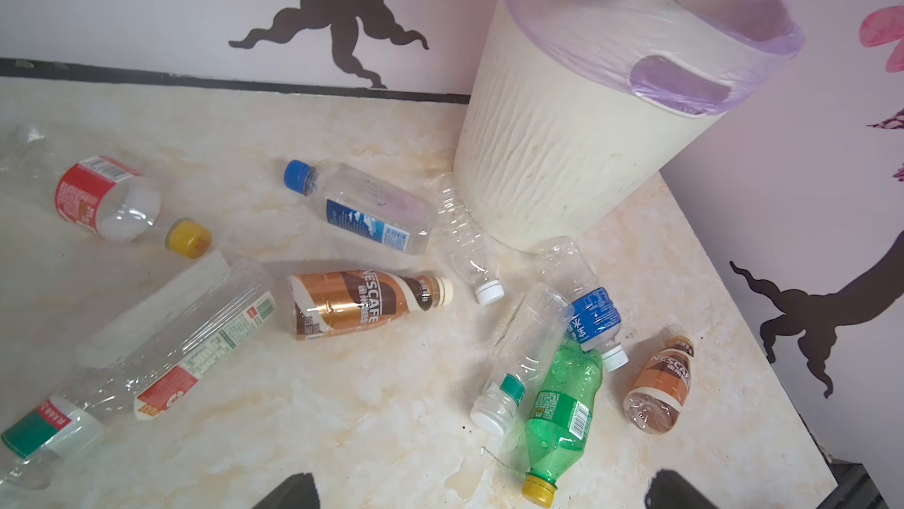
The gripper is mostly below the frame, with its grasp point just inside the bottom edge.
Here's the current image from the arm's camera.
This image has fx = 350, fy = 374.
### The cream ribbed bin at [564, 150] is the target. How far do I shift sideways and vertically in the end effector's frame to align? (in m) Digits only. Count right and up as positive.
0.083, 0.051

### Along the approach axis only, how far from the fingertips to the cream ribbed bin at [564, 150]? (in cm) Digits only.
30.0

